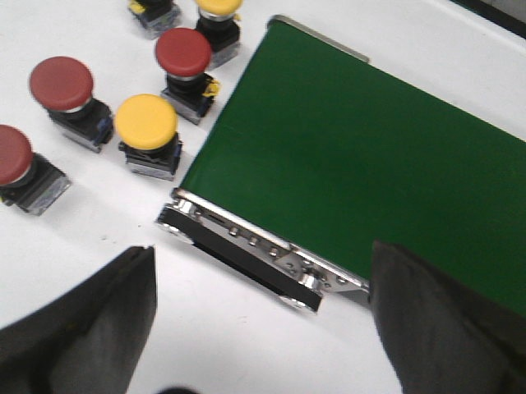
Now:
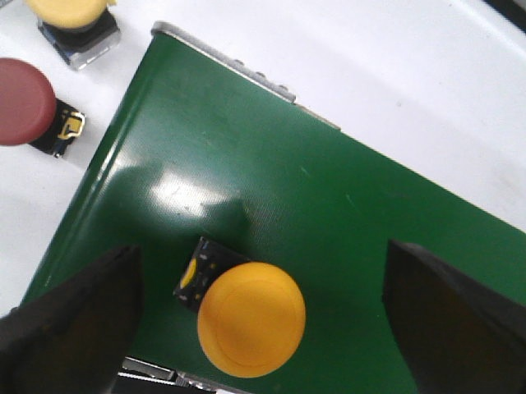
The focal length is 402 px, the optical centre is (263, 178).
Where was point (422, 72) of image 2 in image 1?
[469, 80]
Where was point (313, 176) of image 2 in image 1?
[388, 114]
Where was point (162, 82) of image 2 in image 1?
[277, 48]
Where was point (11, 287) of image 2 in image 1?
[153, 217]
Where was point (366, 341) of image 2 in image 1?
[450, 249]
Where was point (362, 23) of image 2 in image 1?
[413, 45]
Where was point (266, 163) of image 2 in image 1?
[351, 103]
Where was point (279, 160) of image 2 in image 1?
[361, 101]
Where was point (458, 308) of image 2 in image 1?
on the gripper
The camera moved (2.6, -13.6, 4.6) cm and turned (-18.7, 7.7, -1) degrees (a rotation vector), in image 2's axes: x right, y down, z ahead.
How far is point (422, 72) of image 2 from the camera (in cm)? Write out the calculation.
Match in image 1: (469, 80)
Lens distortion: small
Without the rotation = (469, 80) rotated by (18.7, -7.7, 1) degrees = (431, -62)
Disparity in y = -62 - 72 = -134 px
Pixels from centre = -62 - 178 = -240 px
Depth = (focal length * move down - pixels from centre * move ahead) / disparity = (402 * (-13.6) - (-240) * 4.6) / (-134) = (-5467.2 - (-1104)) / (-134) = -4363.2 / (-134) = 32.6 cm
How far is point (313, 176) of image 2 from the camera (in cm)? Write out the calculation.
Match in image 1: (388, 114)
Lens distortion: small
Without the rotation = (388, 114) rotated by (18.7, -7.7, 1) degrees = (343, -27)
Disparity in y = -27 - 176 = -203 px
Pixels from centre = -27 - 178 = -205 px
Depth = (focal length * move down - pixels from centre * move ahead) / disparity = (402 * (-13.6) - (-205) * 4.6) / (-203) = (-5467.2 - (-943)) / (-203) = -4524.2 / (-203) = 22.3 cm
